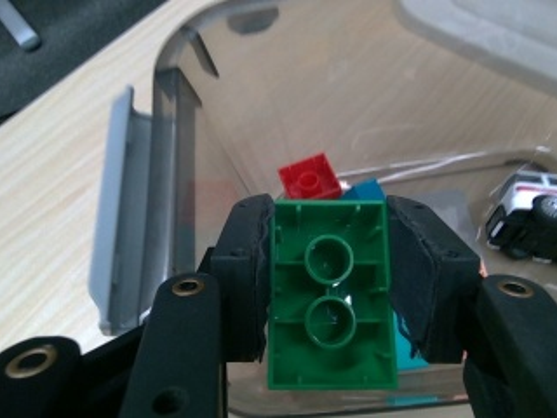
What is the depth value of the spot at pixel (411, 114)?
27 cm, roughly.
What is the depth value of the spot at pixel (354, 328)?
9 cm, roughly.
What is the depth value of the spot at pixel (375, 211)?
10 cm, roughly.
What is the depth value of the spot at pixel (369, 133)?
27 cm, roughly.
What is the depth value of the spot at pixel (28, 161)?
31 cm, roughly.
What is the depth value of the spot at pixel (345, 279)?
10 cm, roughly.
